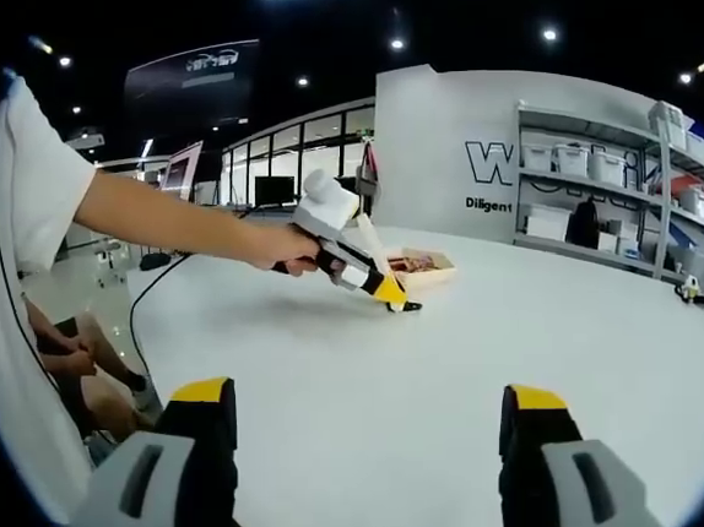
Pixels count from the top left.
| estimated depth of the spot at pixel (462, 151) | 2.4 metres |
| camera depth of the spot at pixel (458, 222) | 2.6 metres |
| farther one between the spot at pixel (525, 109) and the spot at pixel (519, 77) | The spot at pixel (519, 77) |
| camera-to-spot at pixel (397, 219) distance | 2.9 metres |
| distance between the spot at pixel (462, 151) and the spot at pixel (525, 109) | 0.9 metres |
